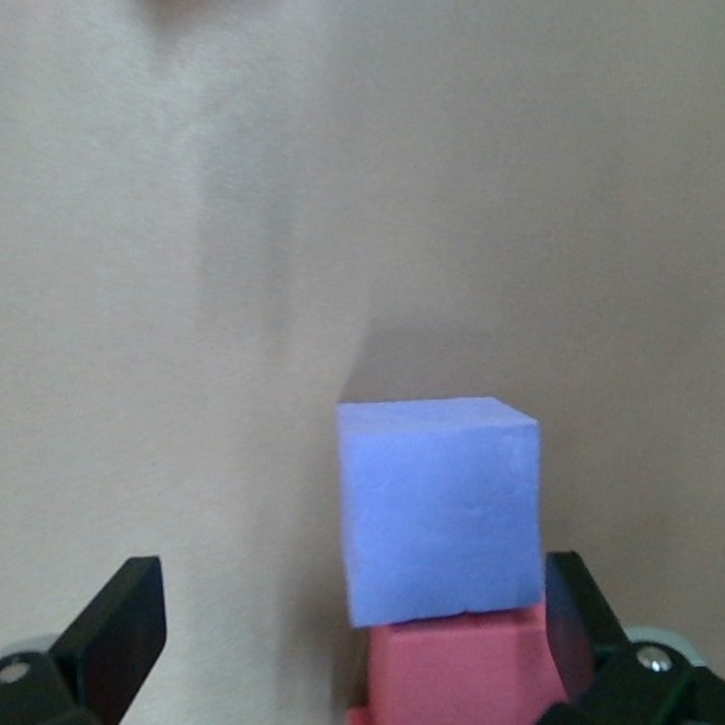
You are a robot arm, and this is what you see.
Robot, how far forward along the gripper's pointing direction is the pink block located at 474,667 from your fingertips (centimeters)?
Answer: Approximately 2.8 cm.
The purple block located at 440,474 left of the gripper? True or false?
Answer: false
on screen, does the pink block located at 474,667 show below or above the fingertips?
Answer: Below.
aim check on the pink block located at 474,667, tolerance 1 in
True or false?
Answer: false
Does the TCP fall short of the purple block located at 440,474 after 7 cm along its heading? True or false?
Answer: false
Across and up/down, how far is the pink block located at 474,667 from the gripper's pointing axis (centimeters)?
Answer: Right by 3.4 cm; down by 4.9 cm.
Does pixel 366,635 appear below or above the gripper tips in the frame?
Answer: Below.
